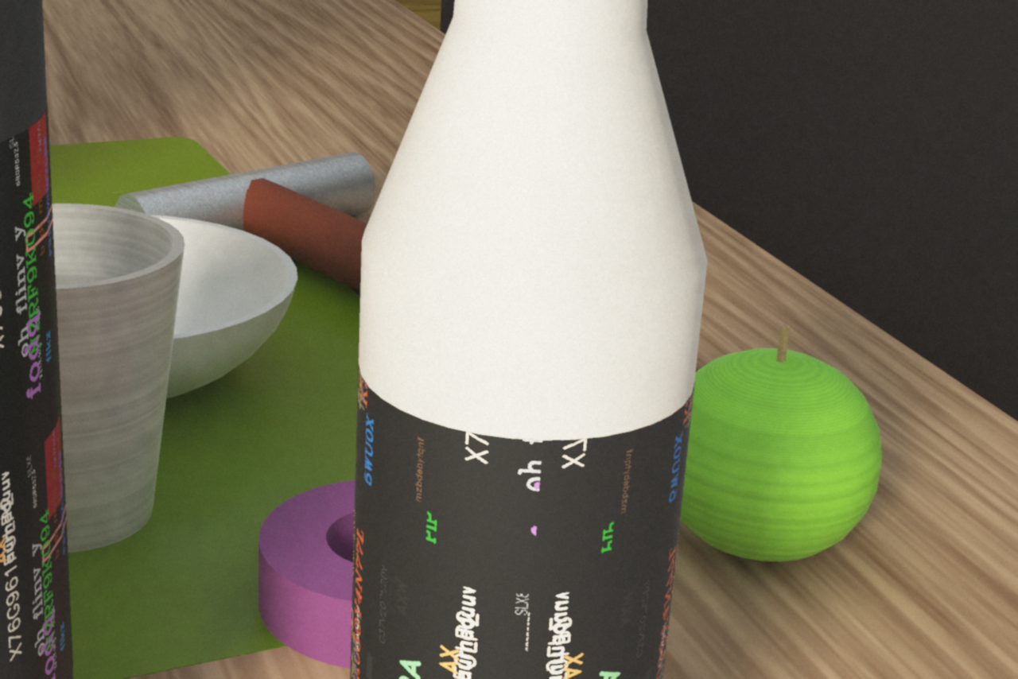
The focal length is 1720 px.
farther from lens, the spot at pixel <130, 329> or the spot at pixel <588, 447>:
the spot at pixel <130, 329>
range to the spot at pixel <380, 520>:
30.1 cm
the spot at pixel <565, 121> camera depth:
27.1 cm
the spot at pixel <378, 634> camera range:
30.9 cm
